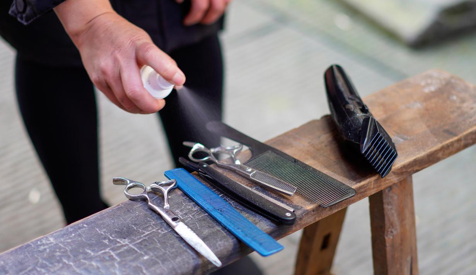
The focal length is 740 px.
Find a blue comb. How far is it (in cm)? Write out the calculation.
Pixel: (224, 213)
Opposite edges: (169, 170), (275, 252)
Size in the image = √((275 − 169)² + (252 − 170)²) = 134 px
Actual size ≈ 14.8 cm
Depth = focal length × actual size ÷ size in the image = 740 × 14.8 ÷ 134 = 81.7 cm
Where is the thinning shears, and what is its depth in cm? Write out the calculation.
Pixel: (239, 166)
Opposite edges: (184, 141), (294, 191)
Size in the image = √((294 − 184)² + (191 − 141)²) = 121 px
Actual size ≈ 14.3 cm
Depth = focal length × actual size ÷ size in the image = 740 × 14.3 ÷ 121 = 87.5 cm
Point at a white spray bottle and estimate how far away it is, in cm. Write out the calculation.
Pixel: (155, 83)
Opposite edges: (140, 68), (167, 95)
Size in the image = √((167 − 140)² + (95 − 68)²) = 38 px
Actual size ≈ 4.5 cm
Depth = focal length × actual size ÷ size in the image = 740 × 4.5 ÷ 38 = 87.6 cm
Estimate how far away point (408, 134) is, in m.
0.95
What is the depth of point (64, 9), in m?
0.93
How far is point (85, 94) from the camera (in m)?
1.12
